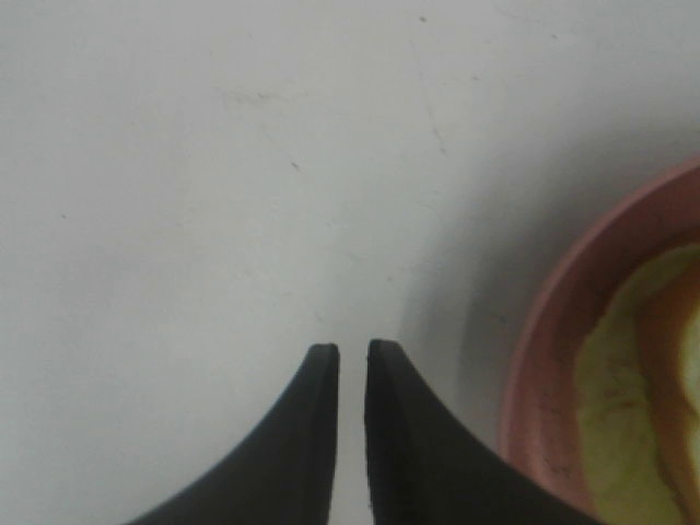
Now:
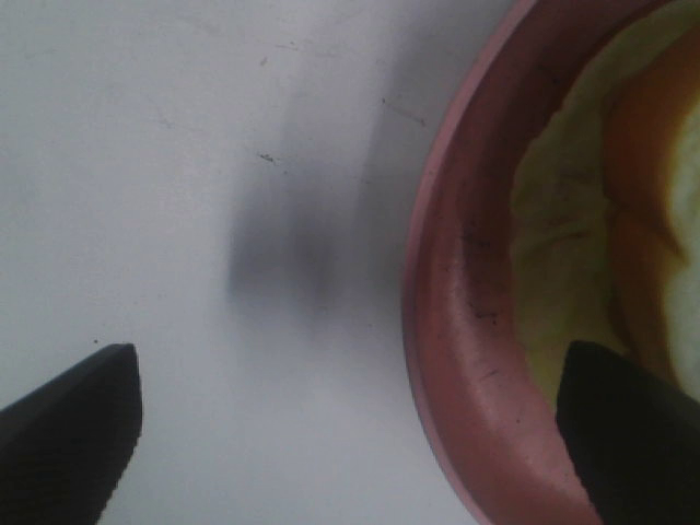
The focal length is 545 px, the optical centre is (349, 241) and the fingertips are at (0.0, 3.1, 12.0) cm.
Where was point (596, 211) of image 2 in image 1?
[637, 387]
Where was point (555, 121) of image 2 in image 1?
[601, 323]
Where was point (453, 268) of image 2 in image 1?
[533, 429]
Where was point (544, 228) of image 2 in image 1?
[600, 399]
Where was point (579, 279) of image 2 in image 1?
[630, 438]
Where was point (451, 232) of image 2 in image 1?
[530, 402]
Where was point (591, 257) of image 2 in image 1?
[637, 421]
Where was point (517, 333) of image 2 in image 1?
[587, 482]
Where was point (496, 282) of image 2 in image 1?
[566, 442]
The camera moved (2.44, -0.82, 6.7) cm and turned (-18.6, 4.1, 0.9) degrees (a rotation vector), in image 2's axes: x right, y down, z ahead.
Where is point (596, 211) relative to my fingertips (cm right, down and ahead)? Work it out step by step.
Same point in image 1: (637, 387)
Lens distortion: small, but the shift is too small to rely on once the turn is undone
Depth ≈ 12.8 cm
Right of the camera = (x - centre x) × depth / focal length = (596 - 349) × 12.8 / 545 = 5.8 cm
Down from the camera = (y - centre y) × depth / focal length = (211 - 241) × 12.8 / 545 = -0.7 cm
From the fingertips = (right, down, depth) - fingertips = (5.8, -0.7, 12.8) - (0.0, 3.1, 12.0) = (5.8, -3.8, 0.8) cm
Between the fingers? no
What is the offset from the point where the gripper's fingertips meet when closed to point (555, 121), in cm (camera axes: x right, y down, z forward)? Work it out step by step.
Same point in image 1: (601, 323)
Lens distortion: small, but the shift is too small to rely on once the turn is undone
Depth ≈ 12.8 cm
Right of the camera = (x - centre x) × depth / focal length = (555 - 349) × 12.8 / 545 = 4.8 cm
Down from the camera = (y - centre y) × depth / focal length = (121 - 241) × 12.8 / 545 = -2.8 cm
From the fingertips = (right, down, depth) - fingertips = (4.8, -2.8, 12.8) - (0.0, 3.1, 12.0) = (4.8, -5.9, 0.8) cm
Between the fingers? no
